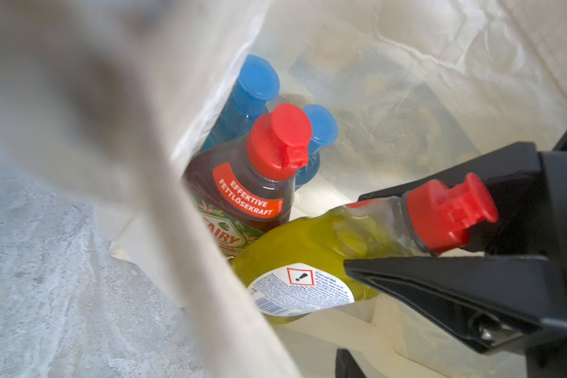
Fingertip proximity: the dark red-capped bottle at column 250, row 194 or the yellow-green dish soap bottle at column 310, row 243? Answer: The yellow-green dish soap bottle
